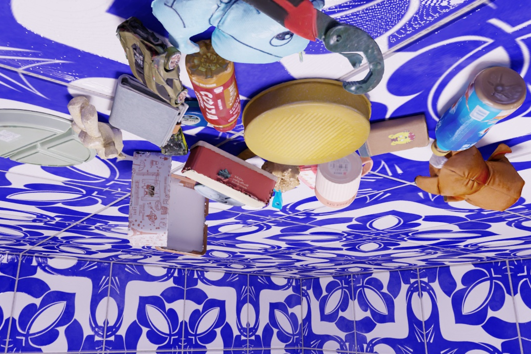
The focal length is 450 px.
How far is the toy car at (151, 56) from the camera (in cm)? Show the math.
Edges: (116, 35), (187, 90)
Actual size across the line of sight ≈ 10.6 cm
Size in the image = √((187 - 116)² + (90 - 35)²) = 90 px
Depth = focal length · actual size / size in the image = 450 · 10.6 / 90 = 53.0 cm
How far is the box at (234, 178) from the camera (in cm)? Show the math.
Edges: (188, 155), (272, 196)
Actual size across the line of sight ≈ 17.5 cm
Size in the image = √((272 - 188)² + (196 - 155)²) = 93 px
Depth = focal length · actual size / size in the image = 450 · 17.5 / 93 = 84.7 cm
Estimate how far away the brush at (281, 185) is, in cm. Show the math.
Edges: (279, 163), (279, 209)
Actual size across the line of sight ≈ 9.9 cm
Size in the image = 209 - 163 = 46 px
Depth = focal length · actual size / size in the image = 450 · 9.9 / 46 = 96.8 cm
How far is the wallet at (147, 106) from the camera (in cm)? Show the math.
Edges: (115, 88), (180, 121)
Actual size across the line of sight ≈ 10.9 cm
Size in the image = √((180 - 115)² + (121 - 88)²) = 73 px
Depth = focal length · actual size / size in the image = 450 · 10.9 / 73 = 67.2 cm
